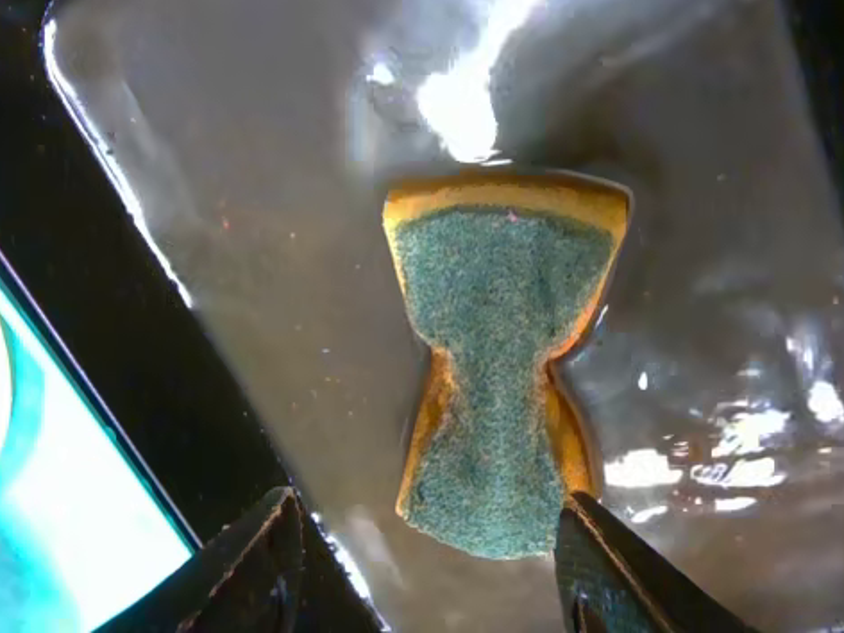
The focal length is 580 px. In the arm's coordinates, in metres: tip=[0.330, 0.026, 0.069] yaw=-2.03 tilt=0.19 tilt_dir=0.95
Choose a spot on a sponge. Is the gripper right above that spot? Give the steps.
Sponge: pixel (506, 354)
Where the gripper would land: (461, 387)
Offset right in the picture ≈ 0.010 m
Offset up in the picture ≈ 0.009 m
Picture right, in the arm's axes = (cos(yaw), sin(yaw)) = (cos(-2.03), sin(-2.03)) = (-0.443, -0.896)
Picture up, in the arm's axes = (-sin(yaw), cos(yaw)) = (0.896, -0.443)
Move = offset right · picture right + offset up · picture up = 0.010 · (-0.443, -0.896) + 0.009 · (0.896, -0.443) = (0.004, -0.013) m
Target = tip + move = (0.330, 0.026) + (0.004, -0.013) = (0.334, 0.013) m
Distance to move = √(0.004² + (-0.013)²) = 0.014 m
Lined up (within 0.02 m)? 0.014 < 0.02, so yes
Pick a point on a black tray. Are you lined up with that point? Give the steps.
Black tray: pixel (217, 363)
Where the gripper would land: (461, 387)
Offset right in the picture ≈ -0.079 m
Offset up in the picture ≈ -0.017 m, ignoring height (the point only appears above the landing spot because of the viewpoint)
Picture right, in the arm's axes = (cos(yaw), sin(yaw)) = (cos(-2.03), sin(-2.03)) = (-0.443, -0.896)
Picture up, in the arm's axes = (-sin(yaw), cos(yaw)) = (0.896, -0.443)
Move = offset right · picture right + offset up · picture up = -0.079 · (-0.443, -0.896) + (-0.017) · (0.896, -0.443) = (0.020, 0.078) m
Target = tip + move = (0.330, 0.026) + (0.020, 0.078) = (0.350, 0.104) m
Distance to move = √(0.020² + 0.078²) = 0.081 m
Lined up (within 0.02 m)? 0.081 ≥ 0.02, so no
